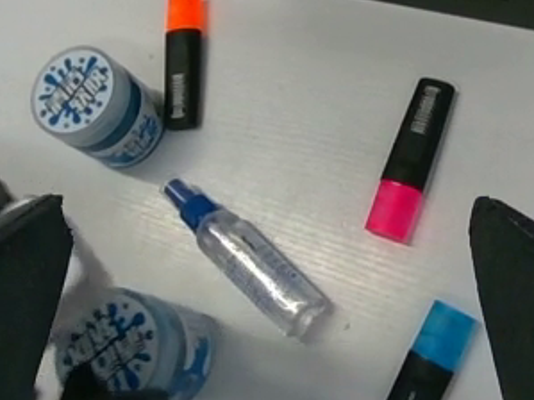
In the comparison between the pink-capped highlighter @ (399, 199) and the orange-capped highlighter @ (184, 4), the closer to the camera is the pink-capped highlighter.
The estimate for the length of the pink-capped highlighter @ (399, 199) is 10 cm.
